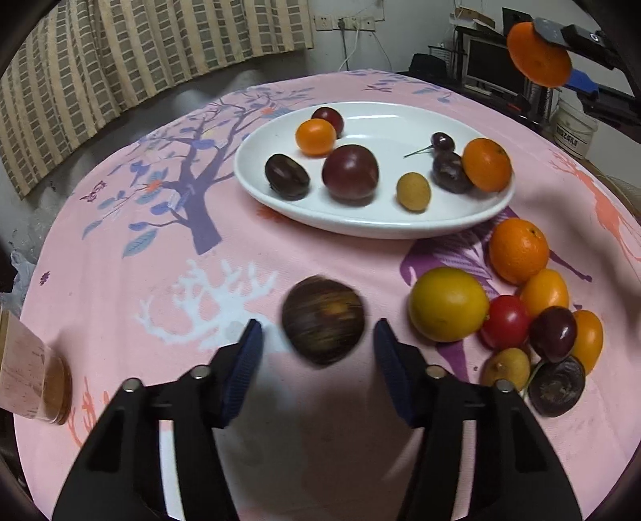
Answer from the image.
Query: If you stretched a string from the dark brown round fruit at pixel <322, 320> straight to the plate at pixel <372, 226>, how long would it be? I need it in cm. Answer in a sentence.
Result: A straight line from the dark brown round fruit at pixel <322, 320> to the plate at pixel <372, 226> would be 5.3 cm long.
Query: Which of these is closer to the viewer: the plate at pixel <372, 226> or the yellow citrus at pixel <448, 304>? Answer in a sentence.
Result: Depth-wise, of the plate at pixel <372, 226> and the yellow citrus at pixel <448, 304>, the nearer is the yellow citrus.
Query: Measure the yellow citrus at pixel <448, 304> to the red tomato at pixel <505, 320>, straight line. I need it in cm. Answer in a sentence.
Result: The actual distance between the yellow citrus at pixel <448, 304> and the red tomato at pixel <505, 320> is close to 3.5 cm.
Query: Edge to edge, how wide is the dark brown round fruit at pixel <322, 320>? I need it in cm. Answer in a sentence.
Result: The dark brown round fruit at pixel <322, 320> measures 3.9 cm across.
